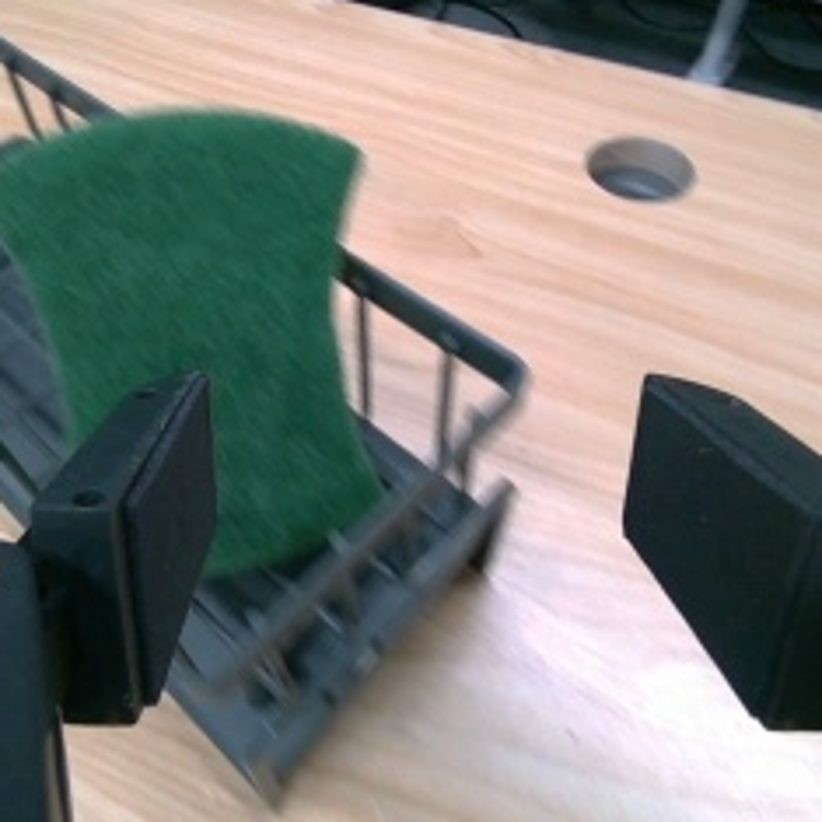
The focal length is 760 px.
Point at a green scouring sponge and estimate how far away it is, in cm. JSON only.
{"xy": [166, 215], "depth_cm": 16.8}
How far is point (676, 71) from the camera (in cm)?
151.3
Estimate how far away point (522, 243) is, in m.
0.328
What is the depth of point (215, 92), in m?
0.412
